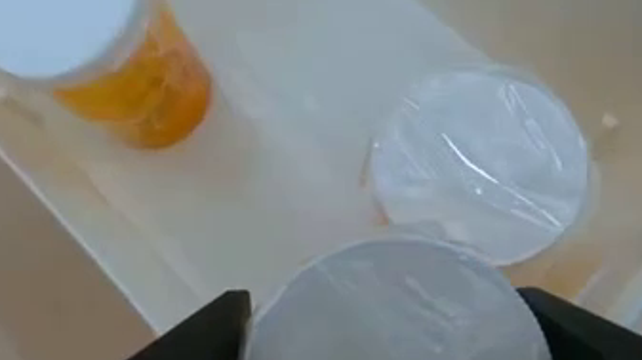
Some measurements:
Can you tell me whether the spot at column 532, row 277 or the spot at column 176, row 345 is closer to the camera?
The spot at column 176, row 345
How far away from the viewer does the spot at column 311, row 275 sit? In cm, please. Roughly is fine.
Approximately 9 cm
Report the depth value at the spot at column 441, row 16. In cm, please. Roughly is fine.
Approximately 21 cm
Is the spot at column 92, row 4 more distant from the camera than 6.7 cm? (Y/N)
Y
What's the 3D distance the spot at column 532, row 277 to the spot at column 441, row 16? In cm, please. Roughly is fine.
Approximately 9 cm
Looking at this photo, is the spot at column 0, row 44 or the spot at column 256, row 75 farther from where the picture was taken?
The spot at column 256, row 75
